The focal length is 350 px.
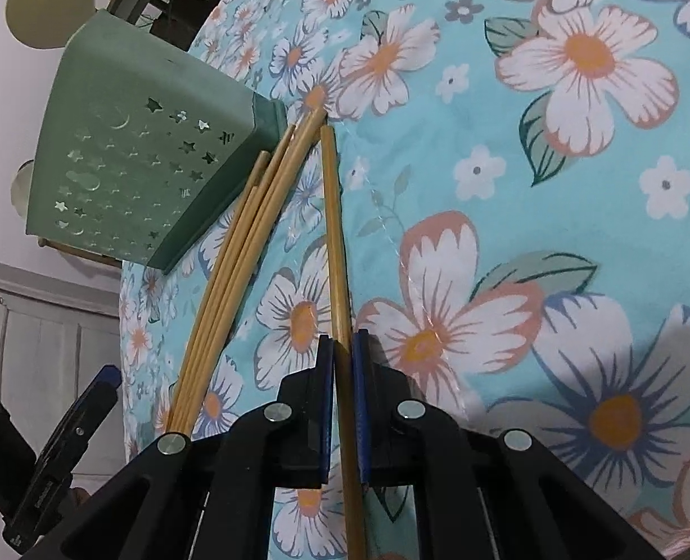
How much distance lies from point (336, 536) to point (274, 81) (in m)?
0.269

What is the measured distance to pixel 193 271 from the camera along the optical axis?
0.228 meters

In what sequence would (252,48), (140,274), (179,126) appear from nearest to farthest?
1. (179,126)
2. (252,48)
3. (140,274)

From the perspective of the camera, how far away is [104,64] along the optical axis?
0.111 meters

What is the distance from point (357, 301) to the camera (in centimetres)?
12.6

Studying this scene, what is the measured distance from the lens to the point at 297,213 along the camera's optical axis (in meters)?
0.162

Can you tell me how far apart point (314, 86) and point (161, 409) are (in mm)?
259

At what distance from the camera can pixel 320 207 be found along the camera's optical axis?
151 millimetres

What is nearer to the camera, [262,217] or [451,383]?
[451,383]

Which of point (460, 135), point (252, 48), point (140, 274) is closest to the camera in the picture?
point (460, 135)

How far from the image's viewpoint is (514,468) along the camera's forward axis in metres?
0.059

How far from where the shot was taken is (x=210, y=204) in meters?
0.220

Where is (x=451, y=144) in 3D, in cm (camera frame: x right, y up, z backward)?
(3.7, 4.7, -11.0)

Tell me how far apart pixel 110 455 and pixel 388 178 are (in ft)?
5.645

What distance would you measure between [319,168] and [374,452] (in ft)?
0.418

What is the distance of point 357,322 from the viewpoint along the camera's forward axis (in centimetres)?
12.4

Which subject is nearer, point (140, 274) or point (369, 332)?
point (369, 332)

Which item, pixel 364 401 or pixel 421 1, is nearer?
pixel 364 401

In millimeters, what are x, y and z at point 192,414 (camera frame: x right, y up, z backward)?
(-95, -86, -192)

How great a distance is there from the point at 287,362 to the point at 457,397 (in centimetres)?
7.8

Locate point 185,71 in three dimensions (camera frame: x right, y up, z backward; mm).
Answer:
(-88, 113, -150)

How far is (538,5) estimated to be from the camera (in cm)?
8.8

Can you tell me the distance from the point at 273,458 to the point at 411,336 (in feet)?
0.192
